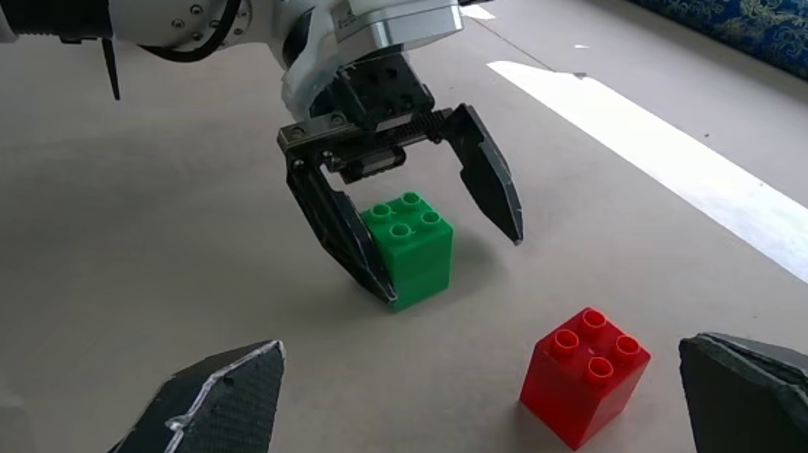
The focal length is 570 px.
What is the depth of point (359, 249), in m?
0.233
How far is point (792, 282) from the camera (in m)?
0.276
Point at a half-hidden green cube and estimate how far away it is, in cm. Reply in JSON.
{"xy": [411, 235], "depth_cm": 23.3}
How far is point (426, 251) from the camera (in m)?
0.236
